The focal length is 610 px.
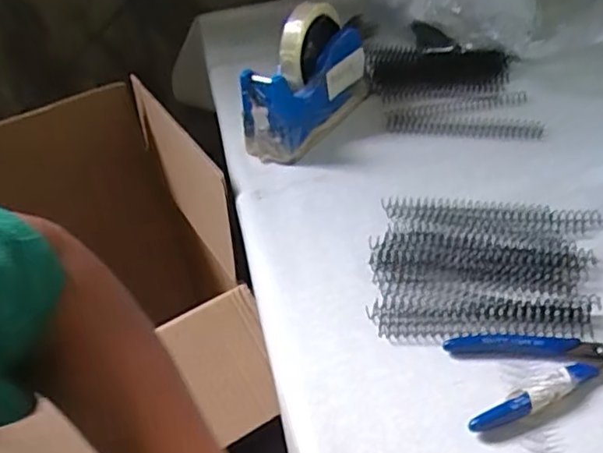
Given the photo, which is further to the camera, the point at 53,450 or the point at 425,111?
the point at 425,111

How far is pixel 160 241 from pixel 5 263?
69.1 centimetres

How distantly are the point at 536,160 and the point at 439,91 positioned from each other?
0.530 ft

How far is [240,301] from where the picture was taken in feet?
2.179

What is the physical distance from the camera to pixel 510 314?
1.429ft

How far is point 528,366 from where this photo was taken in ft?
1.288

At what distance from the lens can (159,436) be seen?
1.041 feet

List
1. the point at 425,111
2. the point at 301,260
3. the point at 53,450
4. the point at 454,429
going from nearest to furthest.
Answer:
the point at 454,429 → the point at 301,260 → the point at 53,450 → the point at 425,111

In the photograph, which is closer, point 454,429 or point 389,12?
point 454,429

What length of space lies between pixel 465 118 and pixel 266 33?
18.01 inches

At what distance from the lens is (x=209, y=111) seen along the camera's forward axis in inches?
43.69

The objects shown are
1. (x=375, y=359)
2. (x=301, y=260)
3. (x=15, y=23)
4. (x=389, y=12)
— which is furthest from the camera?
(x=15, y=23)

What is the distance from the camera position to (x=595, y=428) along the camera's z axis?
0.359m

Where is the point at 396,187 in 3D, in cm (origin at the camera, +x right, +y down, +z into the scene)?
(8.8, -3.6, 55.7)

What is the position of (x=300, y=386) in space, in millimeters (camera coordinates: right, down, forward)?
(-1, 110, 413)

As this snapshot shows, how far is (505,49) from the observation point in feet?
2.268

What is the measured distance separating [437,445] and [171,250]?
0.717 m

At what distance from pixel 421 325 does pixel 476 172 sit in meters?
0.180

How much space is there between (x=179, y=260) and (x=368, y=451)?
0.726 m

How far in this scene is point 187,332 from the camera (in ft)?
2.110

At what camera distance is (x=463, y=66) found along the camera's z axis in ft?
2.298

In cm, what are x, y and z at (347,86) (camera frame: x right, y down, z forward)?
(5.1, -14.9, 65.9)

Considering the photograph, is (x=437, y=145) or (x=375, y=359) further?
(x=437, y=145)
